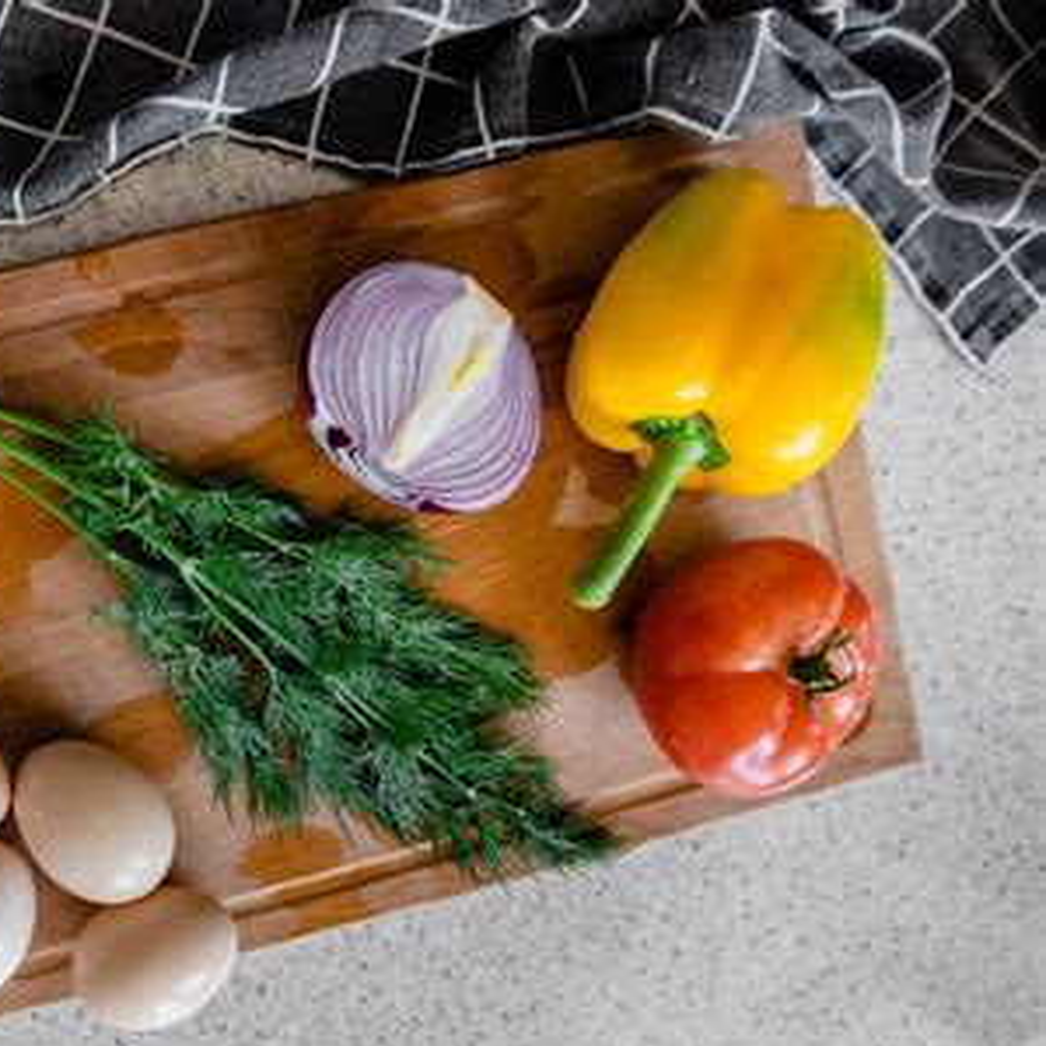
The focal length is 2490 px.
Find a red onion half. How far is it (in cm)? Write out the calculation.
Position in the image: (425, 390)
Edge pixels: (351, 281), (498, 502)
Apparent size = sqrt((498 - 351)^2 + (502 - 281)^2) = 265 px
Real size ≈ 7.8 cm
Distance = focal length * real size / apparent size = 2490 * 7.8 / 265 = 73.3 cm
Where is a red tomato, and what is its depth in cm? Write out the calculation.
Position in the image: (753, 666)
Edge pixels: (701, 785), (809, 547)
Apparent size = sqrt((809 - 701)^2 + (785 - 547)^2) = 261 px
Real size ≈ 7.7 cm
Distance = focal length * real size / apparent size = 2490 * 7.7 / 261 = 73.5 cm
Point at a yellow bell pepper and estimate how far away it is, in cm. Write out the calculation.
Position in the image: (725, 351)
Edge pixels: (571, 592), (816, 208)
Apparent size = sqrt((816 - 571)^2 + (592 - 208)^2) = 456 px
Real size ≈ 13.4 cm
Distance = focal length * real size / apparent size = 2490 * 13.4 / 456 = 73.2 cm
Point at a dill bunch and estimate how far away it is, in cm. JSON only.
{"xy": [257, 624], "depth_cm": 74.1}
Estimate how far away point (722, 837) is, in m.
0.807
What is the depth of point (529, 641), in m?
0.777
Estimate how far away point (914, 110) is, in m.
0.780
